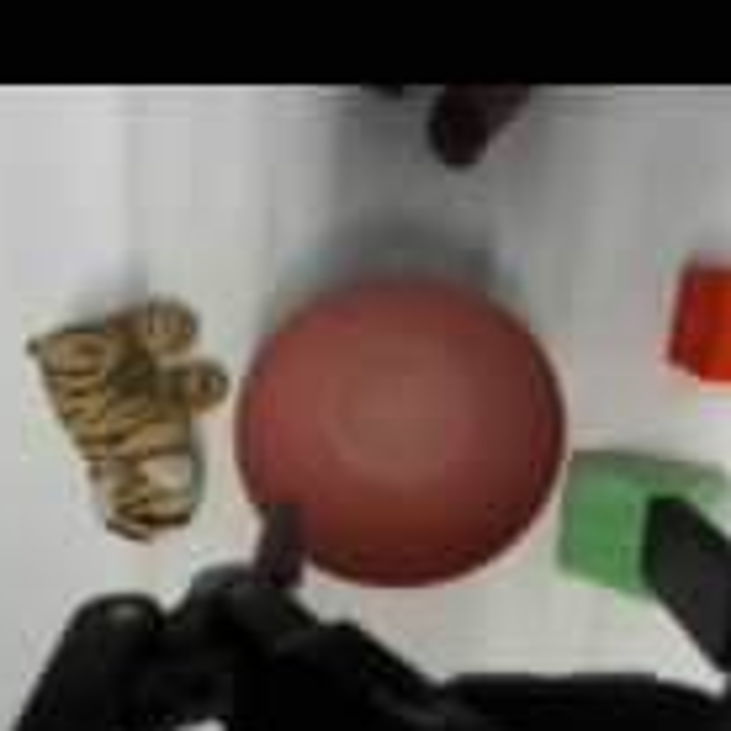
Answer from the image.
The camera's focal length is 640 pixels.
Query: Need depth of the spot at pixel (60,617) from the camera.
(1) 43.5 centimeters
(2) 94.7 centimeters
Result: (1)
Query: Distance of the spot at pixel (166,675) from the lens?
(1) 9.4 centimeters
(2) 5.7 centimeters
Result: (1)
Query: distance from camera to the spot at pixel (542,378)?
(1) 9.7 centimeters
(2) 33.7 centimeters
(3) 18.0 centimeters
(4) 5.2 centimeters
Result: (2)
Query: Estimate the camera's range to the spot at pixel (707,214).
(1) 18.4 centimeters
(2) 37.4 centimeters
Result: (2)
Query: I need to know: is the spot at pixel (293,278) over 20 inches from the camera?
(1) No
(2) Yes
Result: (1)
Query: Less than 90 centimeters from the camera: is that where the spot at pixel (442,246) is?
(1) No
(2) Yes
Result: (2)
